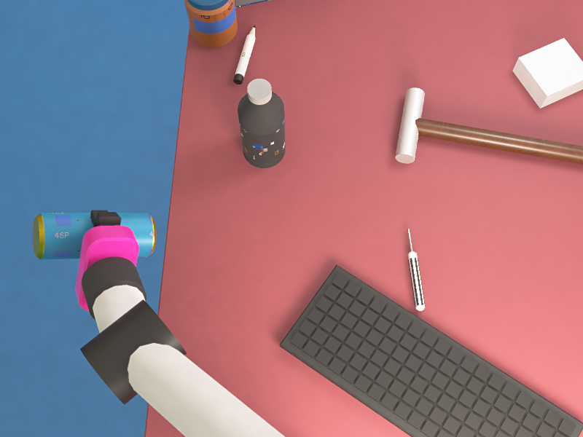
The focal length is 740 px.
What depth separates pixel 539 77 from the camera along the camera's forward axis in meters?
1.06

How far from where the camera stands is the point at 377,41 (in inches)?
44.35

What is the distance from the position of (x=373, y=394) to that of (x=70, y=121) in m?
1.28

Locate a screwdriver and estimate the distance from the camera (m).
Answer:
(415, 277), 0.962 m

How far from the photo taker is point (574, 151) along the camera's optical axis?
3.348ft

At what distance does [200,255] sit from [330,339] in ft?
0.68

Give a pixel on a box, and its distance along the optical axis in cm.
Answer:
(550, 72), 106.1 cm

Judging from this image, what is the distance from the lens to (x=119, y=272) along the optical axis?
2.546 feet

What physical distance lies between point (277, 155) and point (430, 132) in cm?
21.9

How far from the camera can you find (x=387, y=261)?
984 mm

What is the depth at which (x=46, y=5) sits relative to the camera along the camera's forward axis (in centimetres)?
204.0

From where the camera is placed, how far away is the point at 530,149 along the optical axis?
102.7cm

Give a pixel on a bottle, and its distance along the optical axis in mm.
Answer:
(261,124), 938 mm

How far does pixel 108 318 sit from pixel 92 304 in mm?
40

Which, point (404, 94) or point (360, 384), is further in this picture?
point (404, 94)

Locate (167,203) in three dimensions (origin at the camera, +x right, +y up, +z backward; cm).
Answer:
(-30.2, 3.6, -179.7)

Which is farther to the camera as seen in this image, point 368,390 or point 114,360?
point 368,390

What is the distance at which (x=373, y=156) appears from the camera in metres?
1.05

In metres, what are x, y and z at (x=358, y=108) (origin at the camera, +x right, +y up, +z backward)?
(0.098, 0.160, -1.079)

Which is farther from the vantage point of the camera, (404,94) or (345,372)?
(404,94)

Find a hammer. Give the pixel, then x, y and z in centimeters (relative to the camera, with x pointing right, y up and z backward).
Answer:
(471, 136), at (25.2, 11.5, -103.3)
